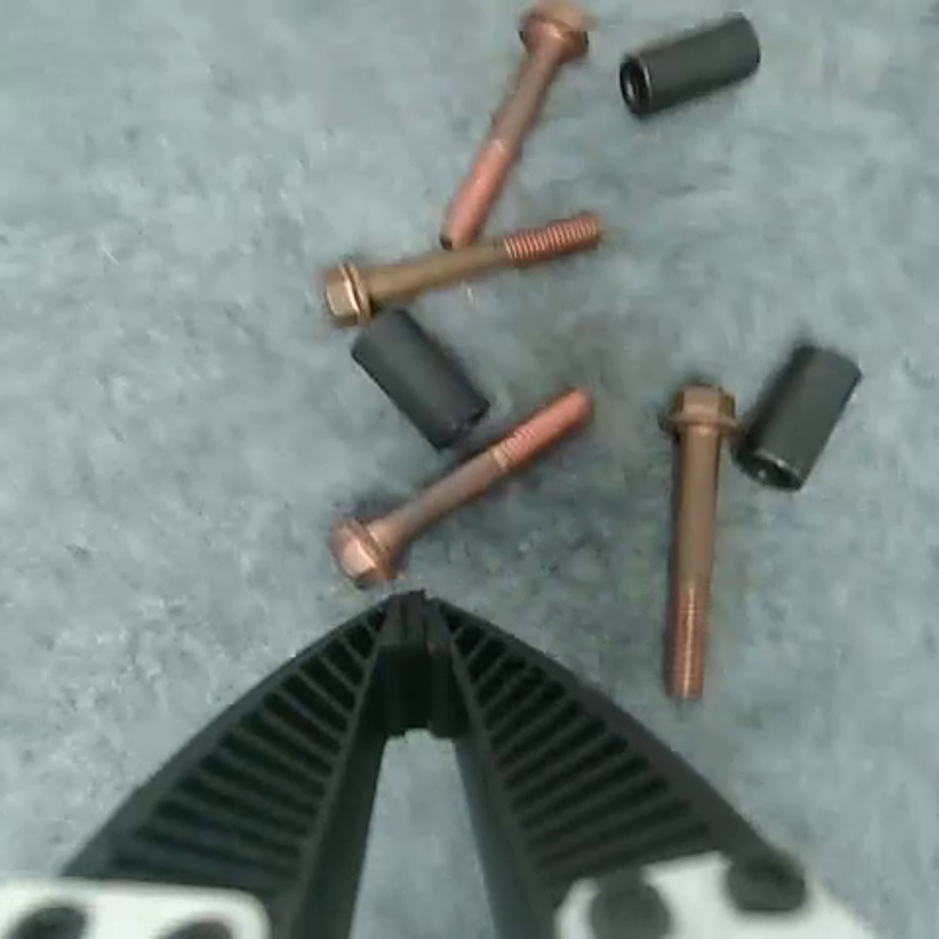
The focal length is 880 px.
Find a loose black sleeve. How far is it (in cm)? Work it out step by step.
Position in the image: (419, 378)
Edges: (371, 321), (471, 431)
Span in pixels = √((471 − 371)² + (431 − 321)²) = 149 px
True span ≈ 3.6 cm
Depth = focal length × true span ÷ span in pixels = 880 × 3.6 ÷ 149 = 21.3 cm
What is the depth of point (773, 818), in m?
0.21
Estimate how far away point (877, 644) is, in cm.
21.8
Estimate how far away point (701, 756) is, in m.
0.21
